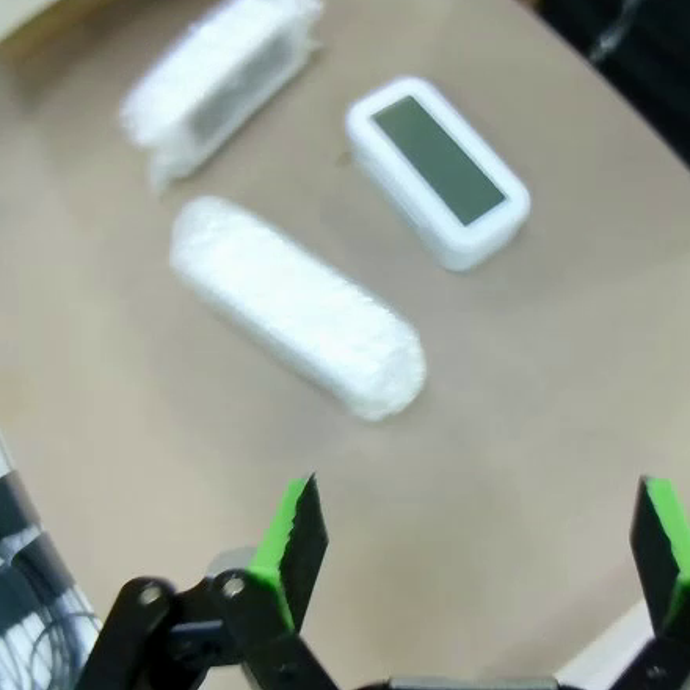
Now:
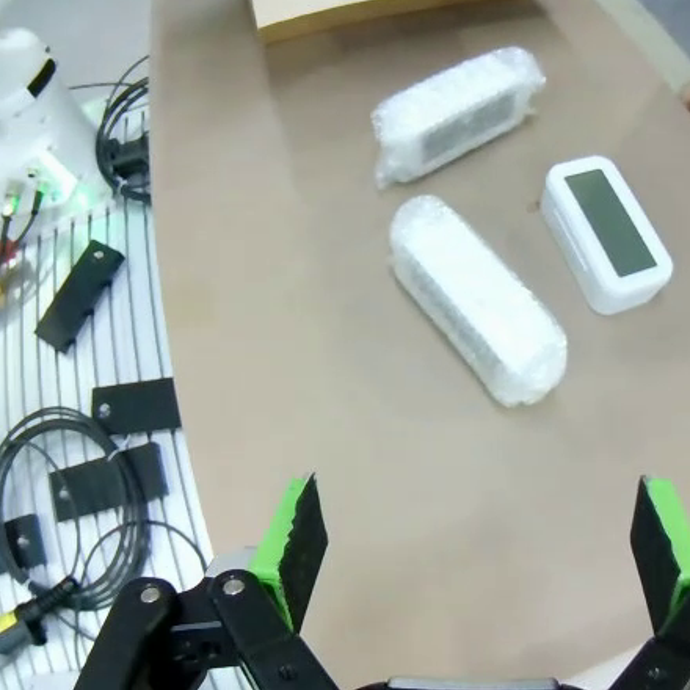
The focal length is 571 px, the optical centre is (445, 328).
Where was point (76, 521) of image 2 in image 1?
[6, 634]
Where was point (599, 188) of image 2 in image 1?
[416, 121]
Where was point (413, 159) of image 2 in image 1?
[185, 148]
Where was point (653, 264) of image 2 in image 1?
[503, 198]
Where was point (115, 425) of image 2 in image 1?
[2, 527]
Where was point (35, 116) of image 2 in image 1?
out of view
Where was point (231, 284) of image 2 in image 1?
[37, 361]
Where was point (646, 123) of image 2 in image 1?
[463, 18]
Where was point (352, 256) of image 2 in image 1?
[151, 285]
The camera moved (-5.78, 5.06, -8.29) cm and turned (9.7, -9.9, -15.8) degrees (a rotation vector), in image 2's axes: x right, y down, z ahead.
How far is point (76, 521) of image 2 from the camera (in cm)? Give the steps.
In image 1: (6, 634)
Lens distortion: too large to triangulate
Depth by eye ≈ 50.8 cm
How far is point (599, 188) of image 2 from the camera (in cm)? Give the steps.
In image 1: (416, 121)
Lens distortion: too large to triangulate
Depth by eye ≈ 48.3 cm
